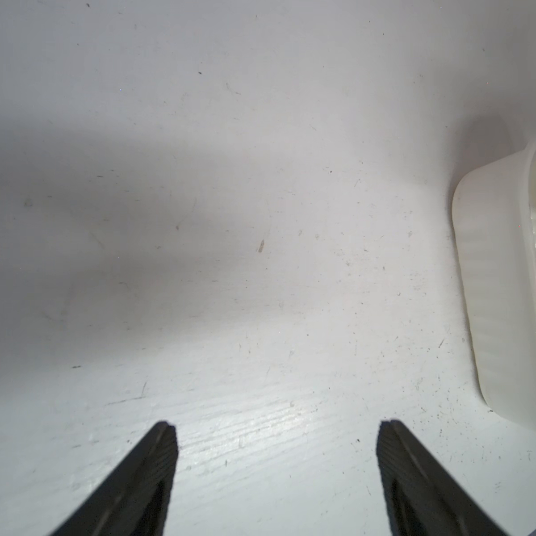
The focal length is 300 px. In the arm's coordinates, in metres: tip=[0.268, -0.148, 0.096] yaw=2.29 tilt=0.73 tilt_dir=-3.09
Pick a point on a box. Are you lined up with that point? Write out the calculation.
Box: pixel (491, 288)
Going straight down, the gripper lands at: (207, 370)
Gap right in the picture: about 0.218 m
Gap up in the picture: about 0.043 m
Picture right, in the arm's axes = (cos(yaw), sin(yaw)) = (cos(2.29), sin(2.29)) = (-0.659, 0.752)
Picture up, in the arm's axes = (-sin(yaw), cos(yaw)) = (-0.752, -0.659)
Move = gap right * picture right + gap up * picture up = 0.218 * (-0.659, 0.752) + 0.043 * (-0.752, -0.659) = (-0.176, 0.136) m
New position = tip + move = (0.268, -0.148) + (-0.176, 0.136) = (0.092, -0.012) m
Distance to move = sqrt((-0.176)^2 + 0.136^2) = 0.222 m
Lined up (within 0.02 m)? 0.222 >= 0.02, so no
